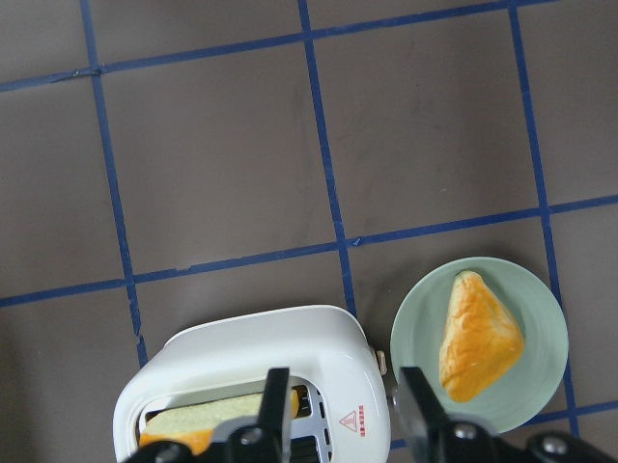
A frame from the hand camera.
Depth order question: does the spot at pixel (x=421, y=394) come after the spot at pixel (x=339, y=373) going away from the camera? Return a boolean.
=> False
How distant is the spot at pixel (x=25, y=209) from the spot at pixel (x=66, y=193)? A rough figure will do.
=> Around 2 in.
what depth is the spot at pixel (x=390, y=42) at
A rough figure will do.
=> Around 20 in.
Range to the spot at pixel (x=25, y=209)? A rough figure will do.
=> Around 20 in.
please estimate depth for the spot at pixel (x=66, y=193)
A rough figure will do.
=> Around 20 in.
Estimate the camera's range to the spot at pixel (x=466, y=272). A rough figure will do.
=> Around 19 in.
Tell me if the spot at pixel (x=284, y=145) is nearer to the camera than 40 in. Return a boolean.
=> True
